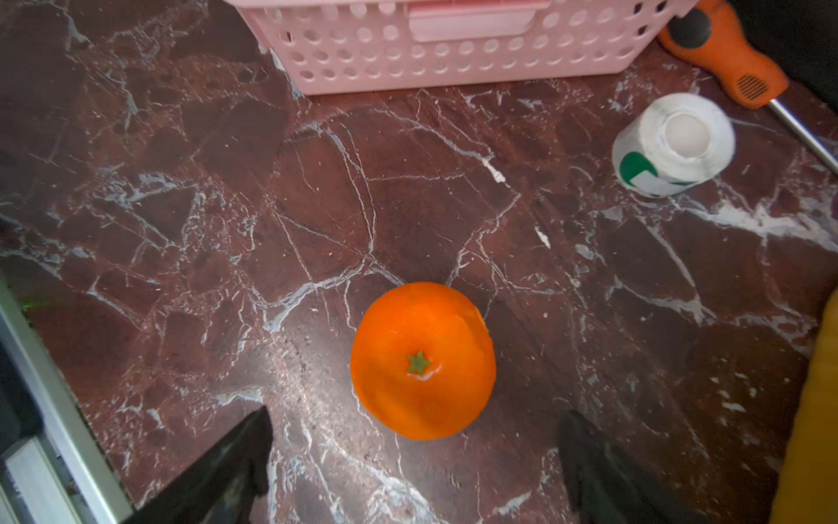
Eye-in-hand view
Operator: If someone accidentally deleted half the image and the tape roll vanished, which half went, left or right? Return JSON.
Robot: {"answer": "right"}
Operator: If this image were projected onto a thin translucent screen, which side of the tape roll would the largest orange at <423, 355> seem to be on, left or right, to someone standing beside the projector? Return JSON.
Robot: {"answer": "left"}
